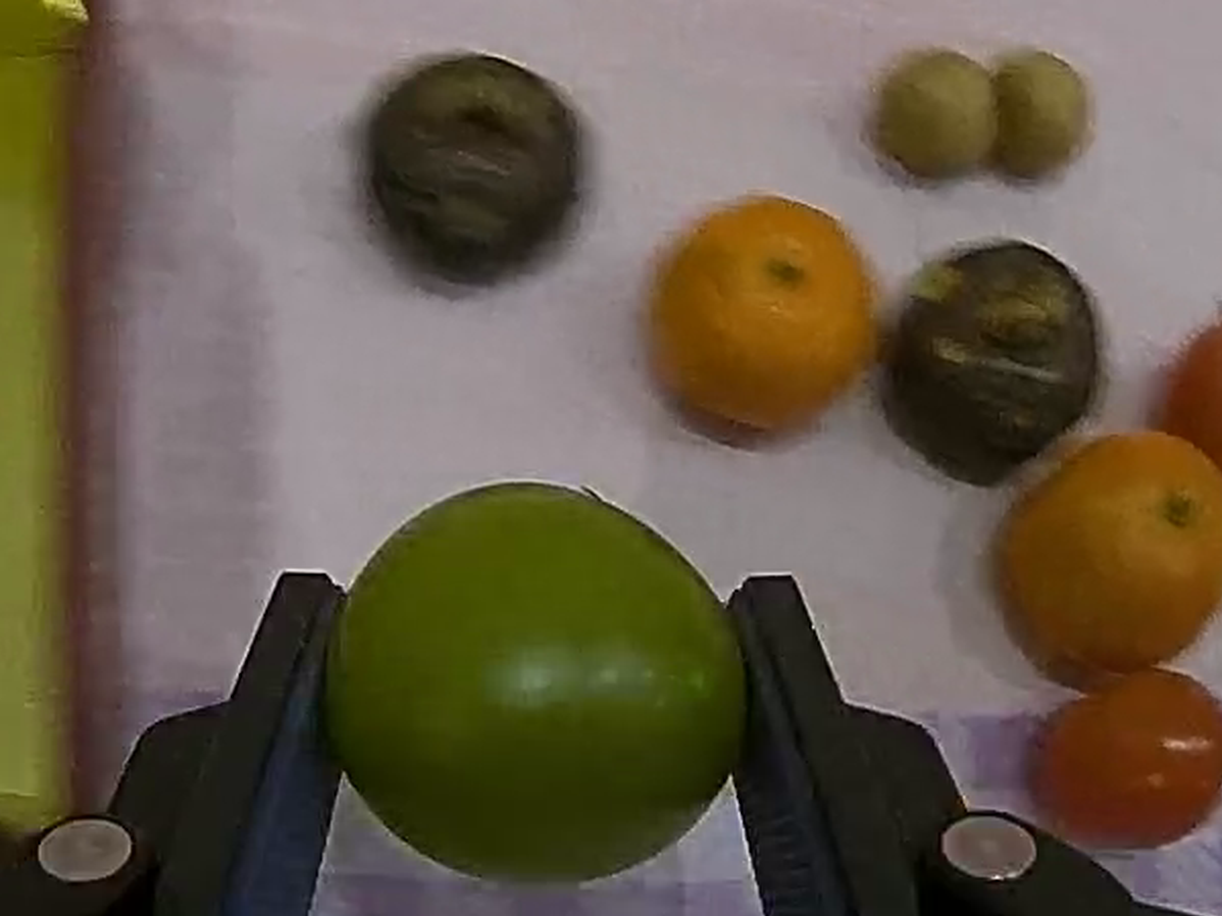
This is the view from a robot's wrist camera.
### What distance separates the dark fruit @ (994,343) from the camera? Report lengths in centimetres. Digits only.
20.3

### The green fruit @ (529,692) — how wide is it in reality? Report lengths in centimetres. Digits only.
3.6

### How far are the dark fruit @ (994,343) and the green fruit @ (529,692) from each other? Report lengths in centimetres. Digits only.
13.3

